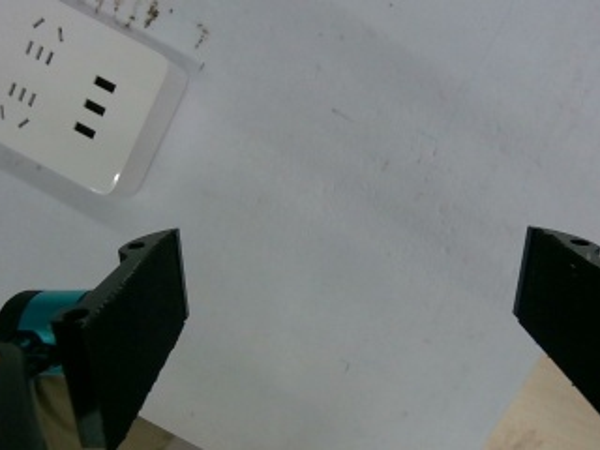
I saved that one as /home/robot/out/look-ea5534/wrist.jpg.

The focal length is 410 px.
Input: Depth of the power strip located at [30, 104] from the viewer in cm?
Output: about 22.9cm
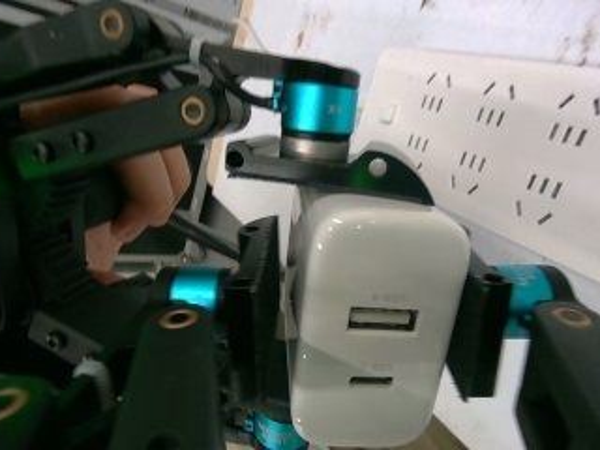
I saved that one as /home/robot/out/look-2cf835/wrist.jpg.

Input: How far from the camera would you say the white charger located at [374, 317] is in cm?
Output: about 5.9cm
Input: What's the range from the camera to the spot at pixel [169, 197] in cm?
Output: about 14.2cm
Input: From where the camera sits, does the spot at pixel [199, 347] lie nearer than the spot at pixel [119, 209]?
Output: yes
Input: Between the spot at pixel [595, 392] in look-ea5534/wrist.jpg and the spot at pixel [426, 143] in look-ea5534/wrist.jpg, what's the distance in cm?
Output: about 18.5cm
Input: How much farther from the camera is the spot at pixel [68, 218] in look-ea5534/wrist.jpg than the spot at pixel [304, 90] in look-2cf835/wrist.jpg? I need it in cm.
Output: 20.0cm
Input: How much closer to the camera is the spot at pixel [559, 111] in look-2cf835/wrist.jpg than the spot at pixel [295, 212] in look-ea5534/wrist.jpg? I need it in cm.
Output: 6.4cm
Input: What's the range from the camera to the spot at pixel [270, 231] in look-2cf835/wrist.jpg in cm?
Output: about 11.3cm
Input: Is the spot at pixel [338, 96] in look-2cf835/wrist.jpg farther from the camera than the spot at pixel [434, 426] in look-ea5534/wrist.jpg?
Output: no
